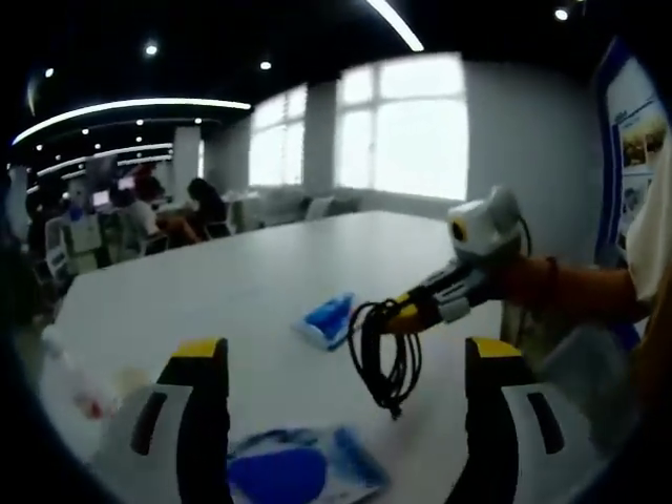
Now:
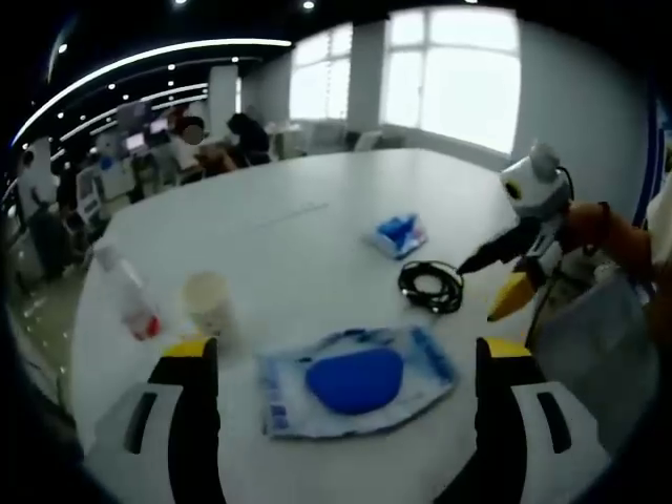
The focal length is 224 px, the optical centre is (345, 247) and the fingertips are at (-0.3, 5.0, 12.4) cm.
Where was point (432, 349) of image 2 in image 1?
[356, 451]
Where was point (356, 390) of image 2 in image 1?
[277, 487]
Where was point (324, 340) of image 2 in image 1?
[247, 439]
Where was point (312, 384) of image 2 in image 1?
[236, 479]
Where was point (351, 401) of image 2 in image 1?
[273, 497]
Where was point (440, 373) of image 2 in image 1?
[366, 475]
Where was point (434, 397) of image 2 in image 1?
[360, 497]
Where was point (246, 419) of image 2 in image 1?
out of view
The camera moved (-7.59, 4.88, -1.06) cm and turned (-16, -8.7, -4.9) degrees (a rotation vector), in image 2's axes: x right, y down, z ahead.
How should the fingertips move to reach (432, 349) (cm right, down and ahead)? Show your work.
Match in image 1: (356, 451)
Lens distortion: too large to triangulate
Depth by eye ≈ 22.8 cm
Right of the camera ≈ 10.2 cm
Down from the camera ≈ 11.9 cm
From the fingertips = (right, down, depth) − fingertips = (10.2, 11.9, 22.8) − (-0.3, 5.0, 12.4) = (10.5, 6.9, 10.4) cm
Would closing now pinch that exact spot? no
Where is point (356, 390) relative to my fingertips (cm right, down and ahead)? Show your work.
Match in image 1: (277, 487)
Lens distortion: too large to triangulate
Depth by eye ≈ 19.5 cm
Right of the camera ≈ 1.1 cm
Down from the camera ≈ 14.6 cm
From the fingertips = (right, down, depth) − fingertips = (1.1, 14.6, 19.5) − (-0.3, 5.0, 12.4) = (1.4, 9.6, 7.1) cm
Would closing now pinch that exact spot? no
